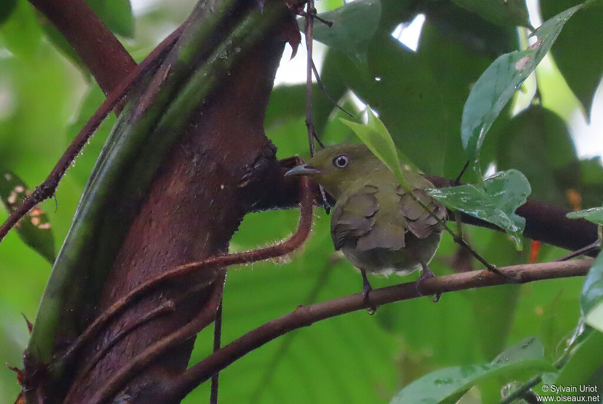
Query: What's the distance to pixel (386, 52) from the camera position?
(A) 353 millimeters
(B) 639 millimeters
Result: A
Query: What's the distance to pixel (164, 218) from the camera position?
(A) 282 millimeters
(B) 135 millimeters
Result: A
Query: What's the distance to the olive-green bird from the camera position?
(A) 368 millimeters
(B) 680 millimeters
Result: A
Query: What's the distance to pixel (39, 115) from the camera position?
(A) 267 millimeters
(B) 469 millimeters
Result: B
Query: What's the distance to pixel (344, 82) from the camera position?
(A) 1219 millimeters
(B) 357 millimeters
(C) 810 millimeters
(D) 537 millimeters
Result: B
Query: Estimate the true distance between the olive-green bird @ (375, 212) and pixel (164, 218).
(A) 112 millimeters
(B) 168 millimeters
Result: A
